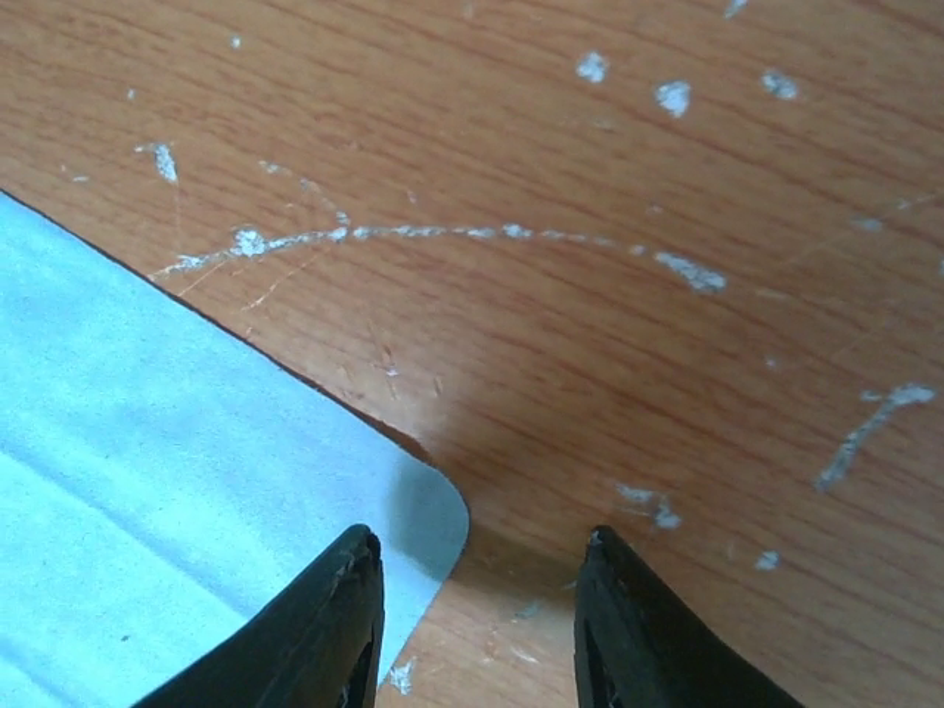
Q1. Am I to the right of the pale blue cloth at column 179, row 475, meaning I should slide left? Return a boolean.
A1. true

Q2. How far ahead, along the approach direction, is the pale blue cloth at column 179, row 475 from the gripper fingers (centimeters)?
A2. 1.8 centimeters

